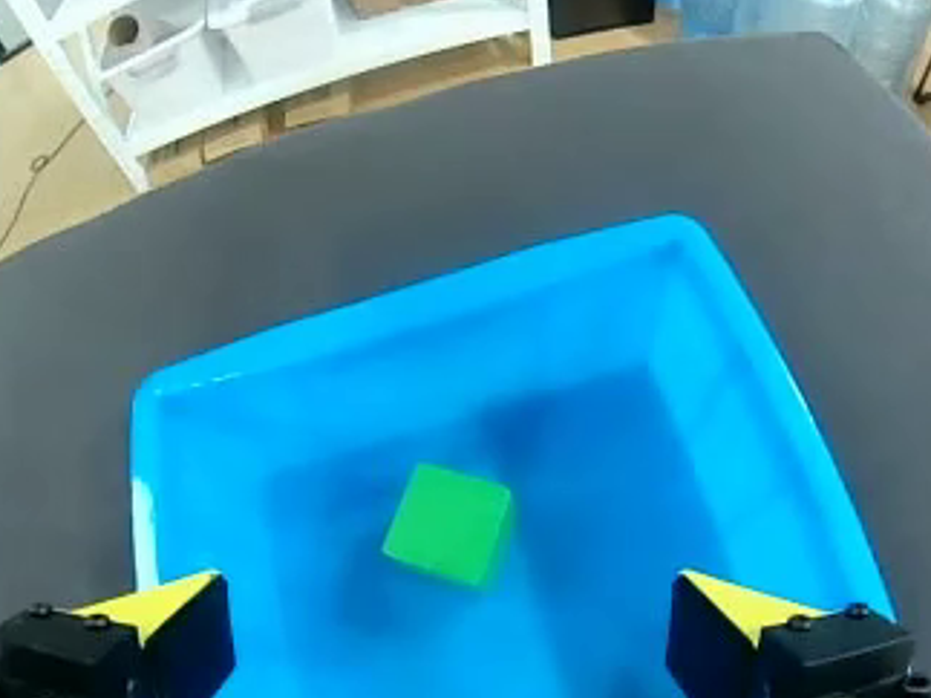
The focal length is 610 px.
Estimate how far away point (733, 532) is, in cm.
17.4
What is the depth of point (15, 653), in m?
0.06
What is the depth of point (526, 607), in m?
0.18
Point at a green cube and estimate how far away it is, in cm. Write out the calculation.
Position in the image: (448, 532)
Endpoints: (398, 507), (502, 542)
Apparent size = √((502 - 398)² + (542 - 507)²) = 110 px
Physical size ≈ 3.1 cm
Depth = focal length · physical size / apparent size = 610 · 3.1 / 110 = 17.2 cm
